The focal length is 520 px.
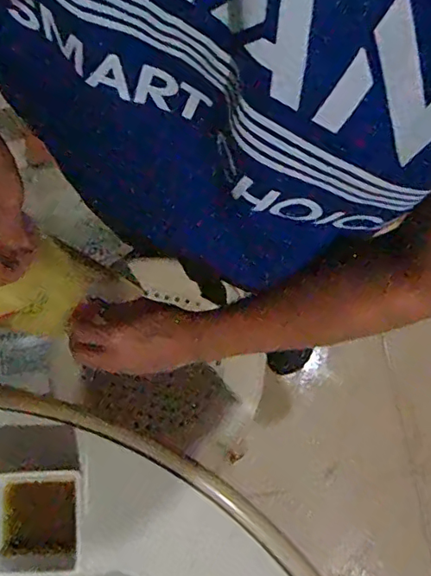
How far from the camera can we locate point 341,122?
0.19 m

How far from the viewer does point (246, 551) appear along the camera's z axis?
0.47m

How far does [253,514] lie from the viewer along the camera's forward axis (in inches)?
19.07

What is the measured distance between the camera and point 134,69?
0.22 m

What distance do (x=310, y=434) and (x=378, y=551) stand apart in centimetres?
29.6

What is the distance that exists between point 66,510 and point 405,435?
1.01 metres

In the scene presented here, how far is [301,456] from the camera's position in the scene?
128.9 centimetres

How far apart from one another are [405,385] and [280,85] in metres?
1.24

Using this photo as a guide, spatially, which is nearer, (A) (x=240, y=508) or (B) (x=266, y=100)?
(B) (x=266, y=100)

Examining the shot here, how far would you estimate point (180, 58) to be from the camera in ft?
0.69

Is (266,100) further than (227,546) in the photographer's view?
No

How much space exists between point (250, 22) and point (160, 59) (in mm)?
59

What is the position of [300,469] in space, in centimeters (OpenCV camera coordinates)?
(20.3, 43.9, 127.2)

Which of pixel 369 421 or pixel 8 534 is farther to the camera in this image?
pixel 369 421

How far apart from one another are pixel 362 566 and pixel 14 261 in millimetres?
1070

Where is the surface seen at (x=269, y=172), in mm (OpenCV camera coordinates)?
(23, -50, 229)

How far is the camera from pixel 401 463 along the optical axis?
4.012 feet

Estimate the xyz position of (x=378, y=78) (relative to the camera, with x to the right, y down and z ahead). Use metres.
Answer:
(0.055, -0.071, 0.180)

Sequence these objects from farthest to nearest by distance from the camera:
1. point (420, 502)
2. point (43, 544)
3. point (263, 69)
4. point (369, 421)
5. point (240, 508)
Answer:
point (369, 421), point (420, 502), point (240, 508), point (43, 544), point (263, 69)

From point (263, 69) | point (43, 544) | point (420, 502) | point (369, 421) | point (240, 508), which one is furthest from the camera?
point (369, 421)

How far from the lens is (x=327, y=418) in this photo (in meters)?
1.32

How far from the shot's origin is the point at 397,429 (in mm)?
1273

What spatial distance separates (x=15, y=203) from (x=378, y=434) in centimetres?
115.6
